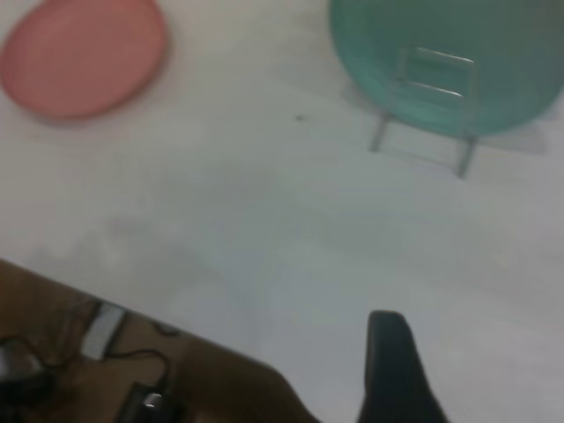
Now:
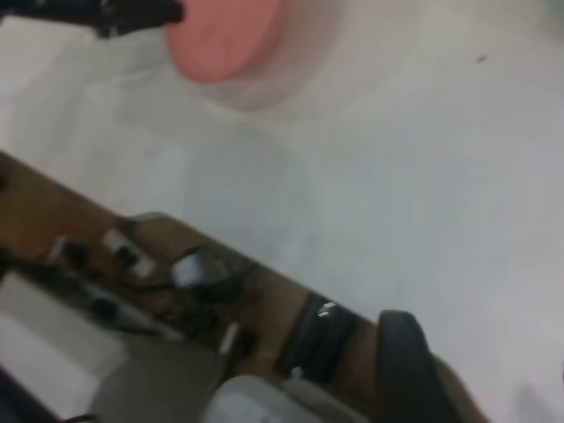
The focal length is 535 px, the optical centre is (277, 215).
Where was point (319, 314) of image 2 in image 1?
[144, 404]
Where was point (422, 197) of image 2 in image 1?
[256, 226]
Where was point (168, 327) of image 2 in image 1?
out of view
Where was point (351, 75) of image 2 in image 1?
[192, 125]
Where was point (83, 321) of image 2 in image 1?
out of view
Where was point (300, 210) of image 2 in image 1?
[141, 241]
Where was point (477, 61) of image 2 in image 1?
[297, 119]
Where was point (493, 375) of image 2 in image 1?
[320, 373]
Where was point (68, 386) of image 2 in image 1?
out of view
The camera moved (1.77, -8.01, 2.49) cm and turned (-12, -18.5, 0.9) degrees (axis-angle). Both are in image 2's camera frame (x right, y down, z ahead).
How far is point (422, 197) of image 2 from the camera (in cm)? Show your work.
Same point in image 1: (256, 226)
Lens distortion: small
With the camera's turn undone = (256, 226) rotated by (12, 18.5, -0.9) degrees = (434, 109)
Parallax in y = 109 − 197 = -88 px
Pixels from centre = 109 − 215 = -106 px
Depth = (focal length × move down − pixels from centre × move ahead) ÷ parallax = (535 × (-8.01) − (-106) × 2.49) ÷ (-88) = (-4285.35 − (-263.94)) ÷ (-88) = -4021.41 ÷ (-88) = 45.7 cm
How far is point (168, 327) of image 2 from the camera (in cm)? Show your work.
Same point in image 1: out of view, so can't triangulate
Depth by eye ≈ 158.2 cm
